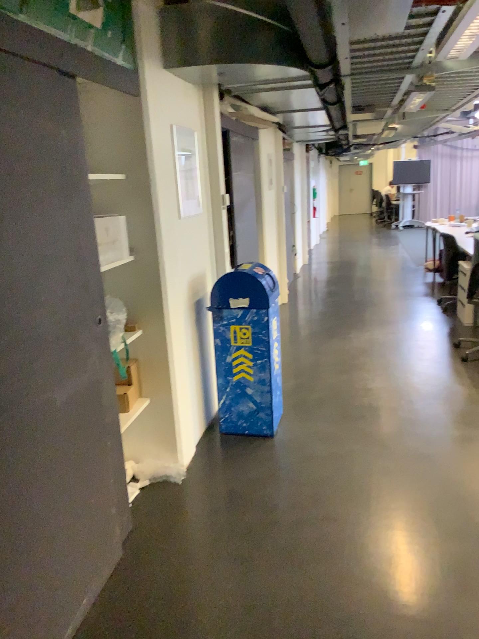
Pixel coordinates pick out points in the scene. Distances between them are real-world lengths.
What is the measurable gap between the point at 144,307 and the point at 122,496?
0.96 m

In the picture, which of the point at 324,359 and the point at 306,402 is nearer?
the point at 306,402

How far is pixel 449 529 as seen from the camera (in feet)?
7.88

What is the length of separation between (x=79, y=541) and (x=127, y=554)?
16.3 inches

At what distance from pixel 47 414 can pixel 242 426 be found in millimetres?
1763

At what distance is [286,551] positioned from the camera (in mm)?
2324

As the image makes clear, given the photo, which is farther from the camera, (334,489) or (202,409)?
(202,409)

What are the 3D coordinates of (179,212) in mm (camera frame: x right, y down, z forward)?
(-353, -601, 3180)

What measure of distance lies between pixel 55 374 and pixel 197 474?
1.39 m

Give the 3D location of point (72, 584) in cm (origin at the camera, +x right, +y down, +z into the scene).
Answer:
(-62, 101, 197)

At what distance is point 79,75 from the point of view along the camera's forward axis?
1.98m

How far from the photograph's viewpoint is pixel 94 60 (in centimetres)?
207

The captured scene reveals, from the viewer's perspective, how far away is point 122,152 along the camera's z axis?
260cm

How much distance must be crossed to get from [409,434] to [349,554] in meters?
1.22

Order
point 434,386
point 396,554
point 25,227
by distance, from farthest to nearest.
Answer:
1. point 434,386
2. point 396,554
3. point 25,227

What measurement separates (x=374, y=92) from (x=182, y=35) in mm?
1395

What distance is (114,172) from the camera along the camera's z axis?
263 centimetres

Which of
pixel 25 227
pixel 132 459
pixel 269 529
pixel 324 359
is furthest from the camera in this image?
pixel 324 359

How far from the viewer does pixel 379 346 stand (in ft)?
16.3

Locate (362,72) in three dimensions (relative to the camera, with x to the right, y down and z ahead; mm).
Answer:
(654, -1273, 2814)

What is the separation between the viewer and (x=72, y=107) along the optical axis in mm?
1953

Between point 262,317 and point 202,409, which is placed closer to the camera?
point 262,317

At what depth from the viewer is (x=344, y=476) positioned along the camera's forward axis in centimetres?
289
